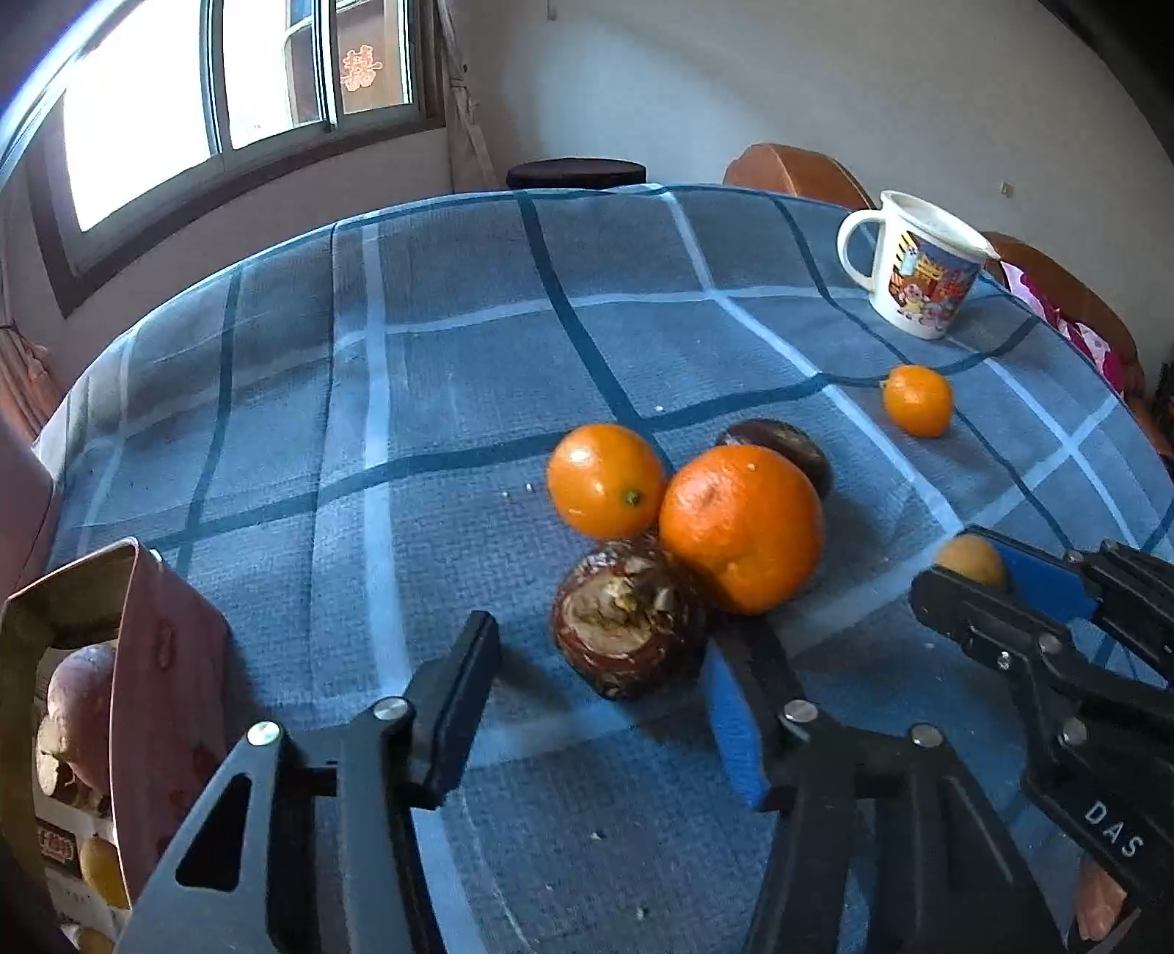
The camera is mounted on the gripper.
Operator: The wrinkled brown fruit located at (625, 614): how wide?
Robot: About 3.7 cm, judging by the image.
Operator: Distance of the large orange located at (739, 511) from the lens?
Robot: I'd estimate 10.6 cm.
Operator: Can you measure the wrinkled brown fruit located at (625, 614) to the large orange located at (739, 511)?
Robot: Approximately 3.7 cm.
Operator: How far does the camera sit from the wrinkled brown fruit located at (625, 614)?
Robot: 9.8 cm from the camera.
